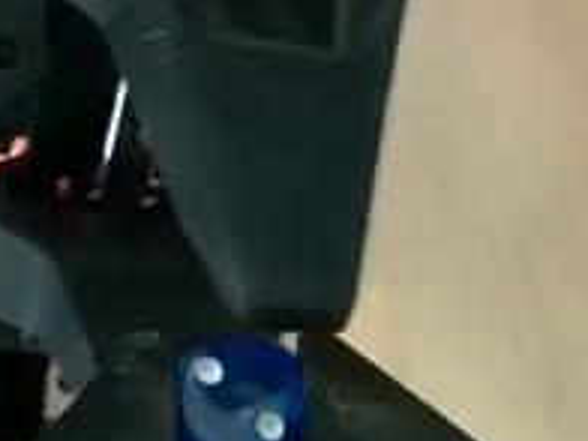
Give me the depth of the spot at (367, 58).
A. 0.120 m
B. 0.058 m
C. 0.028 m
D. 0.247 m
A
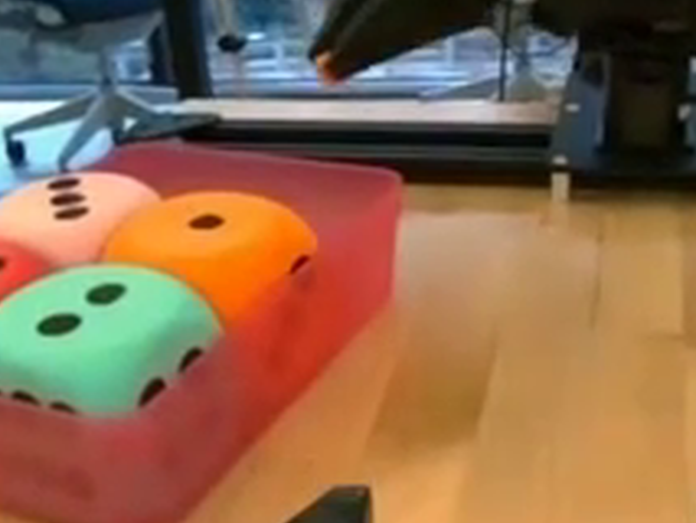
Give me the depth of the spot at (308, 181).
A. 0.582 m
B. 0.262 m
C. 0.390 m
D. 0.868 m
A
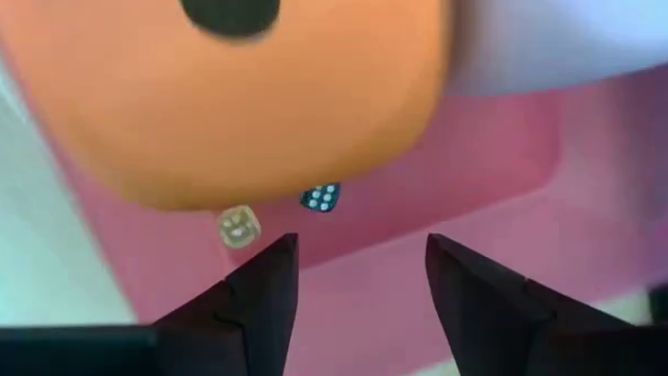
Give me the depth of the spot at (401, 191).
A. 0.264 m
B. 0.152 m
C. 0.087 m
B
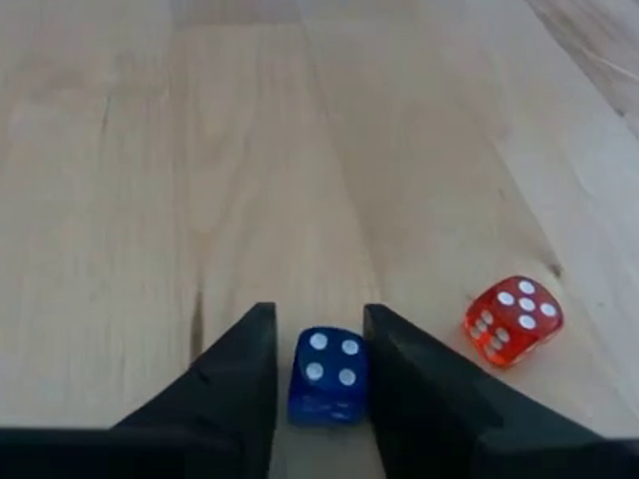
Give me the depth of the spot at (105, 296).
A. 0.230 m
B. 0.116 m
B
